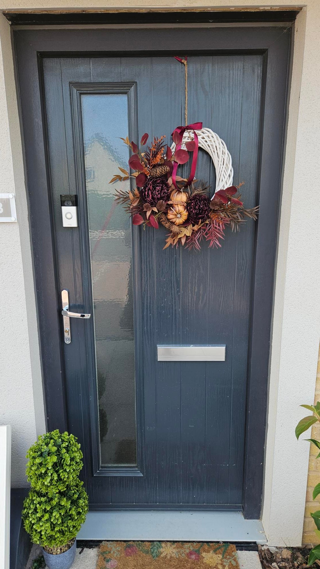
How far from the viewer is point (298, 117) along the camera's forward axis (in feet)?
4.86

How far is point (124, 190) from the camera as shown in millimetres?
1730

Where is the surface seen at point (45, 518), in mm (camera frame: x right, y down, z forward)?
(-520, 1058, 1533)

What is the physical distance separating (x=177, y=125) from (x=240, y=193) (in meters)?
0.45

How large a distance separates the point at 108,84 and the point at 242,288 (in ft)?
3.97

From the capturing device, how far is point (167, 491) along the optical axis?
203 cm

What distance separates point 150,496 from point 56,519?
26.3 inches

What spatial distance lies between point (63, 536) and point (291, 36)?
8.26 feet

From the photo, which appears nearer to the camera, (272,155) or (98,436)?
(272,155)

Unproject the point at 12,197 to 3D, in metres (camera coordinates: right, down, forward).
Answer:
(-0.68, -0.40, 1.55)

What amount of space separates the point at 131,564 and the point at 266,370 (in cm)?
122

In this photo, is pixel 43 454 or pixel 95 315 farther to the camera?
pixel 95 315

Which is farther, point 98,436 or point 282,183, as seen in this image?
point 98,436

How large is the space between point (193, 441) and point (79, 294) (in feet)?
3.55

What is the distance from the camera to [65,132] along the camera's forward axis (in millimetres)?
1665

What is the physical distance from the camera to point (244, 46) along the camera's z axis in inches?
60.6

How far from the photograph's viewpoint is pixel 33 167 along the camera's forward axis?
1657 mm

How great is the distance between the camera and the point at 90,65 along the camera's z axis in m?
1.59

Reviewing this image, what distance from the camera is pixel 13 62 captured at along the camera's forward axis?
1.55m

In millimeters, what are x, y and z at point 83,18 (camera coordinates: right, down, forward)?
(-337, -1171, 1488)

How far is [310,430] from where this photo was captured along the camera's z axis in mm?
1736
